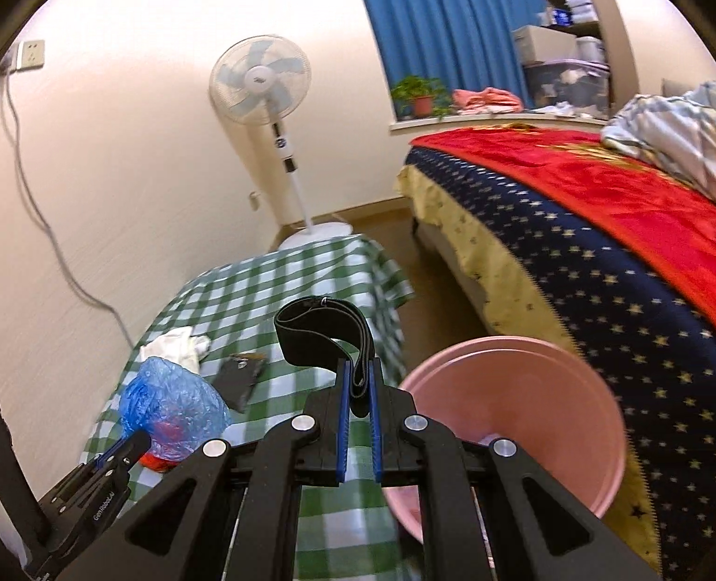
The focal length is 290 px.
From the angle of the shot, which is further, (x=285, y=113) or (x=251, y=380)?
(x=285, y=113)

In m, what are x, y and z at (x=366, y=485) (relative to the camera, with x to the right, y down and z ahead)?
(0.007, 0.156, 0.192)

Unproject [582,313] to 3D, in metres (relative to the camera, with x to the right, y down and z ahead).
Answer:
(0.240, 0.023, 0.239)

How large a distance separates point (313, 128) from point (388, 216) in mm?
646

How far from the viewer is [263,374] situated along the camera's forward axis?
0.332 meters

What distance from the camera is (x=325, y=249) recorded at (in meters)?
0.564

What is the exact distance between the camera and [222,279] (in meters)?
0.586

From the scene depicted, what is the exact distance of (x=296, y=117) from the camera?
4.208ft

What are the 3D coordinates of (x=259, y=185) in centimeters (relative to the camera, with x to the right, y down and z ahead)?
(-51.7, -55.4, 138.0)

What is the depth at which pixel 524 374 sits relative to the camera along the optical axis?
296 mm

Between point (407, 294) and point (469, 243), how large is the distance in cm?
17.5

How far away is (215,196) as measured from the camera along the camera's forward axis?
915 mm

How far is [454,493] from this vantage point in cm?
4.8

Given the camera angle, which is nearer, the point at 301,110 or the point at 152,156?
the point at 152,156

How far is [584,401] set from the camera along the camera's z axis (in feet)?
0.736

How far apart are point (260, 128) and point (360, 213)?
2.462 ft

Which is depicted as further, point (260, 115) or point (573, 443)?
point (260, 115)

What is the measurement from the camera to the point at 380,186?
1540mm

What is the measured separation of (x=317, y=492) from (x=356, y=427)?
71 mm

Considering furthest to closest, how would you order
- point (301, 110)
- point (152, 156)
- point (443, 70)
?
1. point (443, 70)
2. point (301, 110)
3. point (152, 156)

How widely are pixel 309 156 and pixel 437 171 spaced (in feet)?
3.157

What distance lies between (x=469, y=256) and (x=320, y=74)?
1.286m

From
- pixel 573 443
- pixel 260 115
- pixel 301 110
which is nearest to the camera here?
pixel 573 443
